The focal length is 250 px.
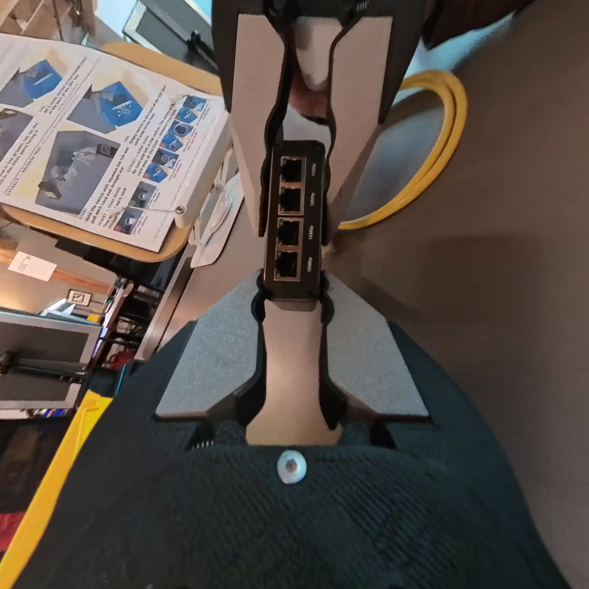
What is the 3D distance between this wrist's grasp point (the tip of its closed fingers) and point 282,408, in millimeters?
108

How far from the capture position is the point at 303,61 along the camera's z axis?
0.140 meters

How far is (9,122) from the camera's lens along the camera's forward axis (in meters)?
0.347

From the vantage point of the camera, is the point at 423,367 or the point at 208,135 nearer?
the point at 423,367

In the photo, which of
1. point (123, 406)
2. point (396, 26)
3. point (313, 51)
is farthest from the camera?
point (313, 51)

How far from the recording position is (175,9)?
746 millimetres

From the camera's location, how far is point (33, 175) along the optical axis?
1.075 ft

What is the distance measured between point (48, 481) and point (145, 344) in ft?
1.246

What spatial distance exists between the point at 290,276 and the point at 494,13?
0.734 feet

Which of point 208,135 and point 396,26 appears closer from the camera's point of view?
point 396,26

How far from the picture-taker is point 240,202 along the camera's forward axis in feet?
1.490

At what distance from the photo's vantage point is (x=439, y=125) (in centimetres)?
17.9

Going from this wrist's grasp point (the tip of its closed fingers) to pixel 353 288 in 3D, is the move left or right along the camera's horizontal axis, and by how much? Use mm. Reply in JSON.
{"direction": "right", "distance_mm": 44}

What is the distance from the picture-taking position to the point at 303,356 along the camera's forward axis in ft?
0.629

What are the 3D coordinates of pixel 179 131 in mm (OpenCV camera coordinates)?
(-176, -251, 380)

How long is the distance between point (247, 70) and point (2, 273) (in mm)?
6096

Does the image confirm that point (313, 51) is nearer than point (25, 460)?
Yes

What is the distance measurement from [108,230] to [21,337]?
0.527 metres

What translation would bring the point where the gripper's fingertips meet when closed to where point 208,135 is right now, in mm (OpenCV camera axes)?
(-133, -230, 228)

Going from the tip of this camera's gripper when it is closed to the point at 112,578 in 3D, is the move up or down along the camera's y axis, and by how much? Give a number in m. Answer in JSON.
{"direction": "down", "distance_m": 0.058}

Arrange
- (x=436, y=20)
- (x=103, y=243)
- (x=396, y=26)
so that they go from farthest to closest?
(x=103, y=243) → (x=436, y=20) → (x=396, y=26)

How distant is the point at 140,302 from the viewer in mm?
2501

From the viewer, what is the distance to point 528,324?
0.337 ft

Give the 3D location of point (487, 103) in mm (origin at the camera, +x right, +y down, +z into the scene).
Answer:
(122, -121, 156)

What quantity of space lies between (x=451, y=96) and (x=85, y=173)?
17.02 inches

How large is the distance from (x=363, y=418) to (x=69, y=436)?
12.62 inches

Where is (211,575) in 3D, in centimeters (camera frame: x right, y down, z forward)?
(-1.3, 4.3, 3.8)
